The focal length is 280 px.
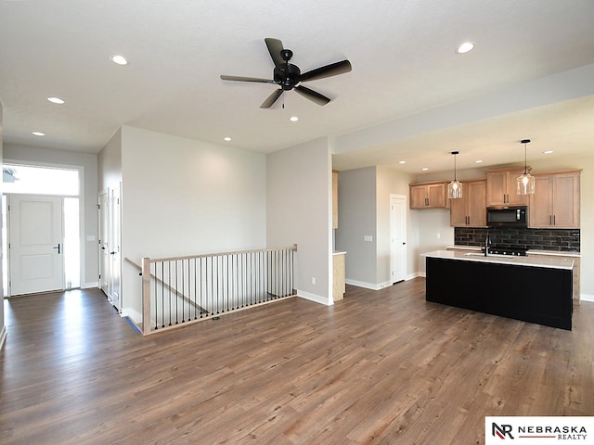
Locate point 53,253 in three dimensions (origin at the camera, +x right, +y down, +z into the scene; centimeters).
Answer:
(-540, 69, 622)

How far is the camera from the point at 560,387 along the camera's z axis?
266 cm

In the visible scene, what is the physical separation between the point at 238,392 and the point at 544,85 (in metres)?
4.59

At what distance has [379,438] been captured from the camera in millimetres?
2068

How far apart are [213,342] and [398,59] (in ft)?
13.0

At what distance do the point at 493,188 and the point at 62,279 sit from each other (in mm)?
10047

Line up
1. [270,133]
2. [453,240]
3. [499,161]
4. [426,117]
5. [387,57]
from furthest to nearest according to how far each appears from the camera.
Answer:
[453,240]
[499,161]
[270,133]
[426,117]
[387,57]

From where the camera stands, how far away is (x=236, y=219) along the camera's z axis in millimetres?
6266

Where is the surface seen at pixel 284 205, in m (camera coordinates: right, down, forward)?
(-0.28, -0.38, 6.26)

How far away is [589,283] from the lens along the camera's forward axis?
18.3 ft

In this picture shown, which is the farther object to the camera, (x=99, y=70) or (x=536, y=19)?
(x=99, y=70)

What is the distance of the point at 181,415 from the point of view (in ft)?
7.59

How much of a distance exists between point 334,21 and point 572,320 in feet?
18.4

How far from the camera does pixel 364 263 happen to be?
22.6ft

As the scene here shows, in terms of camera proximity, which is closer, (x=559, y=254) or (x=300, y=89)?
(x=300, y=89)

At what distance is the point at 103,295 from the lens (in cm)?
596

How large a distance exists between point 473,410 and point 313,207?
3900mm

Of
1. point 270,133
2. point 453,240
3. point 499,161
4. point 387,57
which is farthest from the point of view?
point 453,240

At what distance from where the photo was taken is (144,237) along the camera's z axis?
4.93m

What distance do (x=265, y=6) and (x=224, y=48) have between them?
2.23ft

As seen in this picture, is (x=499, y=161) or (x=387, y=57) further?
(x=499, y=161)

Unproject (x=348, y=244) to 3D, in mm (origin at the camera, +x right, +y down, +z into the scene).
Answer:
(1329, 563, 7234)

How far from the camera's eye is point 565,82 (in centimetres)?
302
